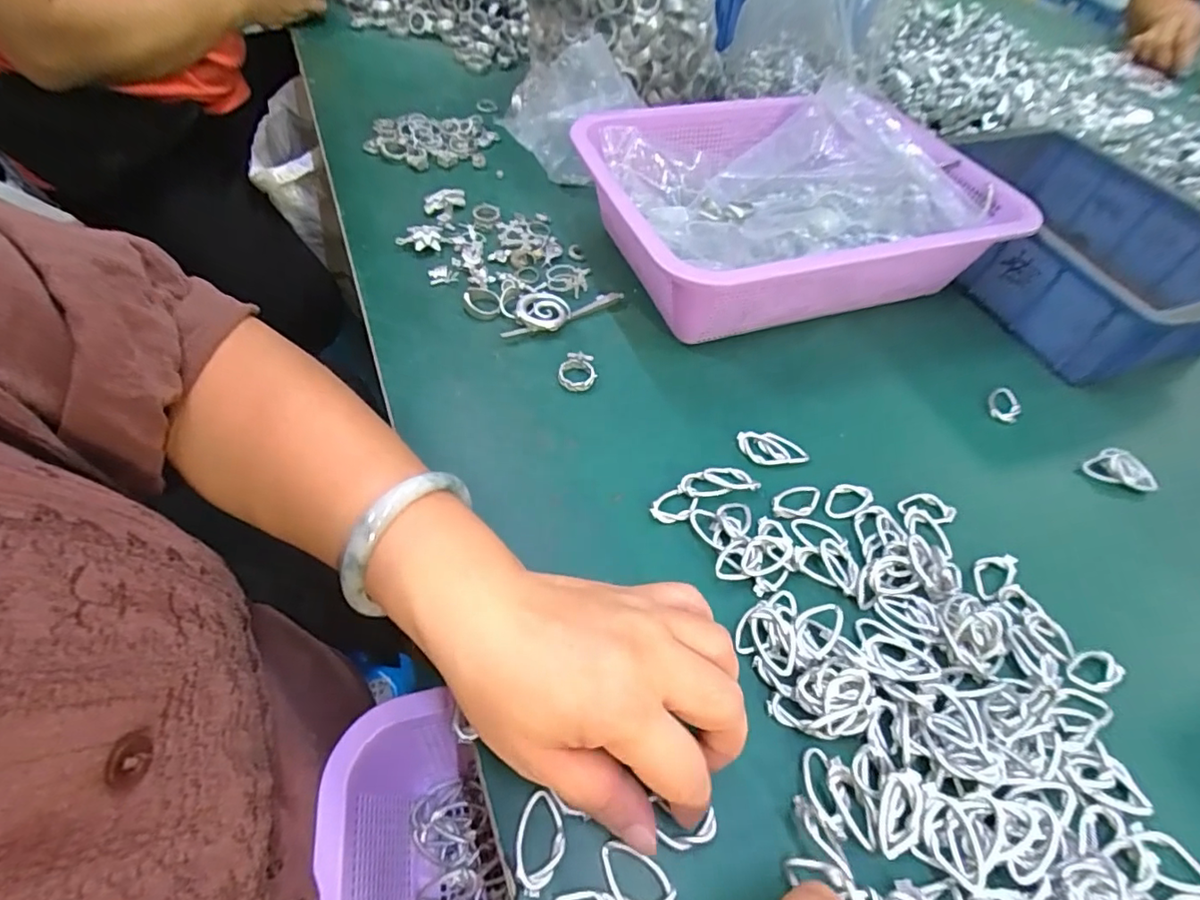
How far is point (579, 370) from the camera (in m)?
0.364
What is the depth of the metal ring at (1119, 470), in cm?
35.5
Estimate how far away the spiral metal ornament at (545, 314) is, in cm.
40.2
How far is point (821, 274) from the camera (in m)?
0.380
